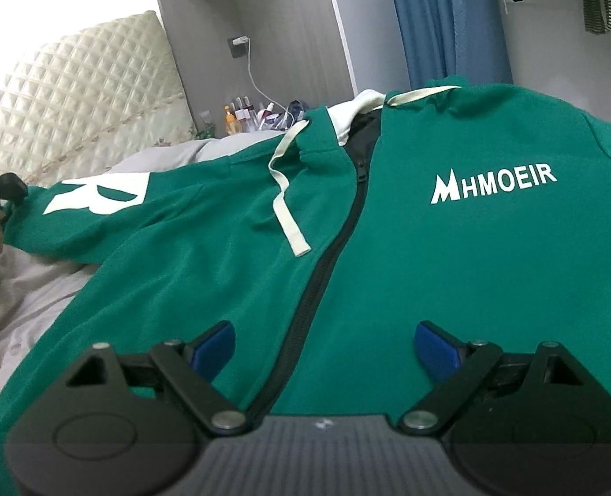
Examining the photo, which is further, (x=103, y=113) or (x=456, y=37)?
(x=456, y=37)

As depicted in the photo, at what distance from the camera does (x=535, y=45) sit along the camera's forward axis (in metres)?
1.255

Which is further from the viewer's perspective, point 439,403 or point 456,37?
point 456,37

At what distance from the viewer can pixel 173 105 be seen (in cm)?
96.0

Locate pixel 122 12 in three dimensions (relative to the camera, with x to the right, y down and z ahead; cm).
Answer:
(-63.6, -79.7, 75.9)

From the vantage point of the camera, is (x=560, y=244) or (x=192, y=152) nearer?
(x=560, y=244)

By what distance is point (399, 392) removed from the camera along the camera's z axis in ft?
0.467

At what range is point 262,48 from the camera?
1.175 meters

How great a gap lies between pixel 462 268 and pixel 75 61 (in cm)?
102.8

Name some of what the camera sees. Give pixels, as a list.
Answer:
- green hoodie (408, 247)
- bed (20, 301)

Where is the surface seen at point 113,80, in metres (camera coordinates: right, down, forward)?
(-0.576, -0.494, 0.752)

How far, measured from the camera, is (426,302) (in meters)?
0.178

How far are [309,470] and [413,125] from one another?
0.373m

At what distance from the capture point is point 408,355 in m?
0.155

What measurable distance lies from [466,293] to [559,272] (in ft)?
0.200

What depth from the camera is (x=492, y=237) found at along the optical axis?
0.194 metres

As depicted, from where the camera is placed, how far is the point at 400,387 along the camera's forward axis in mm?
144

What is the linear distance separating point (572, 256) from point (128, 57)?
44.08 inches
